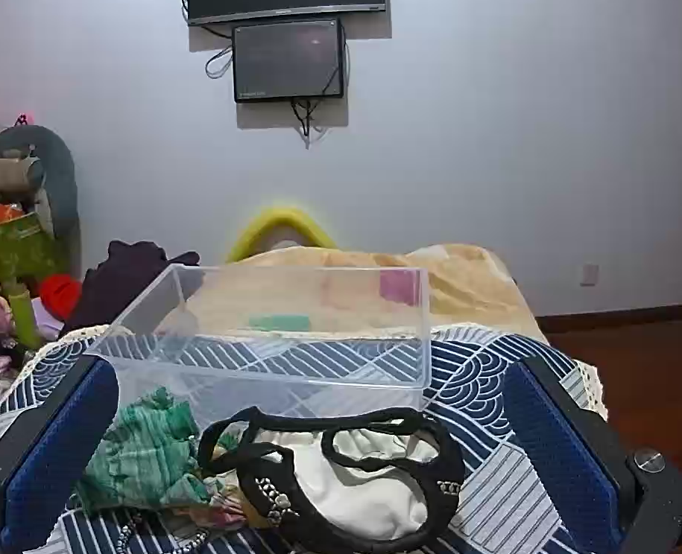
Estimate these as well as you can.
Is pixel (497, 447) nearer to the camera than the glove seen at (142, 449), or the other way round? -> glove seen at (142, 449)
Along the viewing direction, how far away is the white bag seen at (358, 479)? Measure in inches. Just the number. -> 9.5
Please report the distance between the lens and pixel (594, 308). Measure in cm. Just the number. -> 180.6
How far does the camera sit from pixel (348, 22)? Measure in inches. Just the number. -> 57.2
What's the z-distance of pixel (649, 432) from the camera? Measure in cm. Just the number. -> 122.1
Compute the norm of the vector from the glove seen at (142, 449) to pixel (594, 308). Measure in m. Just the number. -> 1.981
